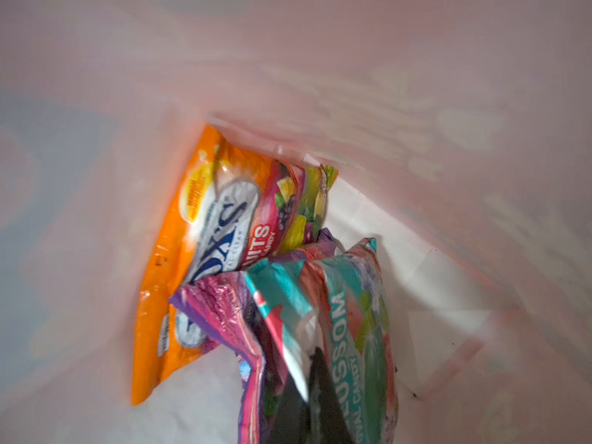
greater camera distance (the purple packet seen at 228,319, the point at 432,298) - the point at 432,298
viewer distance to the point at 455,319 - 222 mm
range delta the point at 250,256 minus the orange packet seen at 205,246 - 25 mm
straight-line distance the point at 432,298 to the orange packet seen at 205,246 - 208 mm
deeper object, the point at 289,402 vs the point at 191,165 - the point at 191,165
the point at 277,295 camera range - 91 mm
estimated depth of the point at 158,220 - 117 mm
